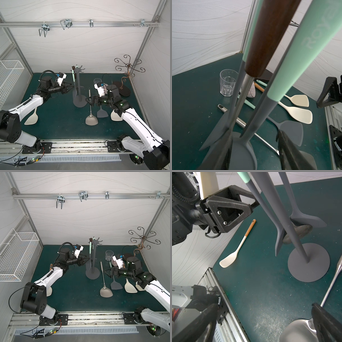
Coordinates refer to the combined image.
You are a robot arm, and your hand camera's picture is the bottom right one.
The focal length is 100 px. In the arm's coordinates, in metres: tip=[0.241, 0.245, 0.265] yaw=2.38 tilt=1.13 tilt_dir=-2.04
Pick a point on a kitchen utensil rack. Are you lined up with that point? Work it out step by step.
Kitchen utensil rack: at (314, 266)
Spot straight below the gripper: (310, 319)
Error right in the image ≈ 0.048 m
Error up in the image ≈ 0.141 m
Image right, in the arm's axes = (cos(yaw), sin(yaw)) = (cos(2.38), sin(2.38)) = (-0.724, 0.690)
Image up, in the arm's axes = (-sin(yaw), cos(yaw)) = (-0.690, -0.724)
Move = error right × image right + error up × image up = 0.048 × (-0.724, 0.690) + 0.141 × (-0.690, -0.724) = (-0.132, -0.069) m
Target = tip + move = (0.241, 0.245) + (-0.132, -0.069) = (0.109, 0.176) m
Length of the move = √((-0.132)² + (-0.069)²) = 0.149 m
Lined up (within 0.02 m)? 0.149 ≥ 0.02, so no
